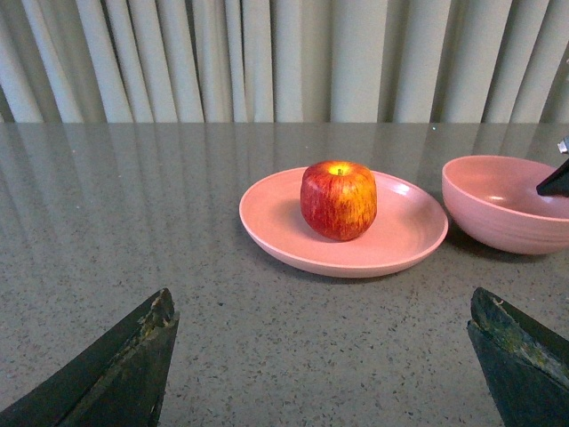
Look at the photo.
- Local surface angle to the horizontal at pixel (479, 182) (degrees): 65
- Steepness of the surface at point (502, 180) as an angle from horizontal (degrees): 77
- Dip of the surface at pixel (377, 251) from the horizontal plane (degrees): 3
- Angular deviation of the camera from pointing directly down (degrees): 61
